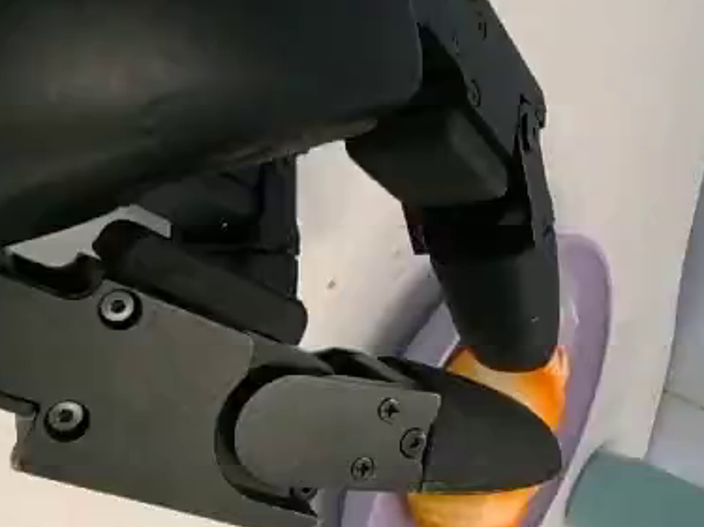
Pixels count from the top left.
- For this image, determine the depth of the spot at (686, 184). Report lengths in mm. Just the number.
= 495
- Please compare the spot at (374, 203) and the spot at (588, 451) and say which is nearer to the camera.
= spot at (374, 203)
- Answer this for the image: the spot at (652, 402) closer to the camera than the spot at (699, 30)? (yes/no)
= No.
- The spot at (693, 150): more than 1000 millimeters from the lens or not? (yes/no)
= No.
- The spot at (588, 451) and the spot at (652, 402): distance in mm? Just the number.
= 132
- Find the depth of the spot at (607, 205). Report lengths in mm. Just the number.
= 398
